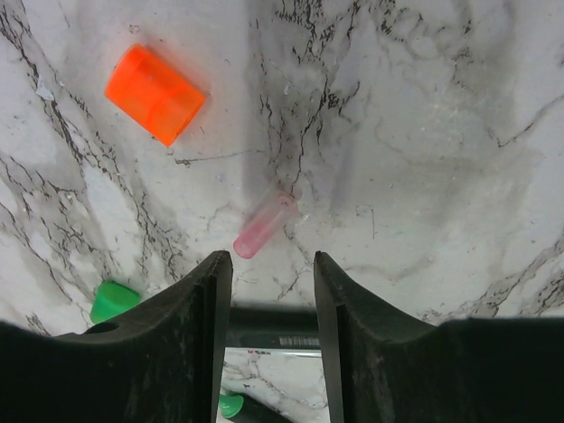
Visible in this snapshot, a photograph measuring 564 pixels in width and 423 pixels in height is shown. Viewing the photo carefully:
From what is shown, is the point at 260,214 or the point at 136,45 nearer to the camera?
the point at 136,45

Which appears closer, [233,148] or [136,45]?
[136,45]

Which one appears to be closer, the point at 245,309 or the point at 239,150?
the point at 239,150

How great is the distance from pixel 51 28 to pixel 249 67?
0.079 m

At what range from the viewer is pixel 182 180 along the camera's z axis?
0.555 feet

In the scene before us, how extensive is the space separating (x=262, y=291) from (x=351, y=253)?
5.9 cm

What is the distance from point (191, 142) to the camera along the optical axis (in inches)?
6.16

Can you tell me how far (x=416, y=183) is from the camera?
5.89 inches

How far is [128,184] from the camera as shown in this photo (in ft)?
0.578

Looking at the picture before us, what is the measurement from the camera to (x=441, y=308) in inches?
7.48

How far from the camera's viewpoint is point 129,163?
0.552ft

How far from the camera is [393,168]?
0.147 metres

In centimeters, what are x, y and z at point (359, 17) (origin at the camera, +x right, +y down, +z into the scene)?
(2.6, -6.5, 11.8)

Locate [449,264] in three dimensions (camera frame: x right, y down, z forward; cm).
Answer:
(8.2, 2.6, 17.2)

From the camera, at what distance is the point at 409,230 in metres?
0.164

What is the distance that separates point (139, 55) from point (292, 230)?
0.099m

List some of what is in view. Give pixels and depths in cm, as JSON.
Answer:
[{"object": "orange cap", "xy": [155, 94], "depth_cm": 13.2}, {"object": "pale pink cap", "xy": [264, 226], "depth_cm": 17.7}]

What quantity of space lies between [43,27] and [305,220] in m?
0.133
